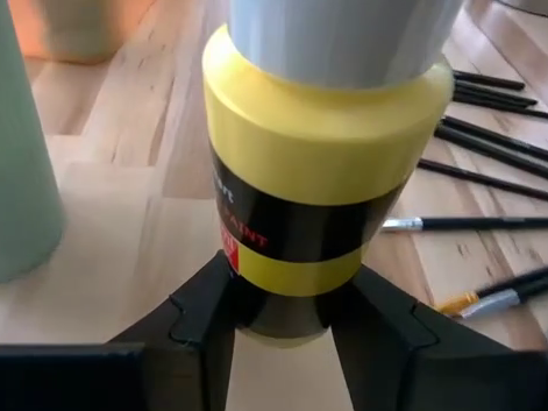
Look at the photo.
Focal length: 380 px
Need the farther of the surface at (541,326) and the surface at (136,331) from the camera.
surface at (541,326)
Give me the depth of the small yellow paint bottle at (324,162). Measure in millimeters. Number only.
49
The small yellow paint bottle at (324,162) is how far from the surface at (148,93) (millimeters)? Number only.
224
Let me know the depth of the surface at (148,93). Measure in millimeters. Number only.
243
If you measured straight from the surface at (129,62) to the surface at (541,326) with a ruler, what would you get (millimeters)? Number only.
285
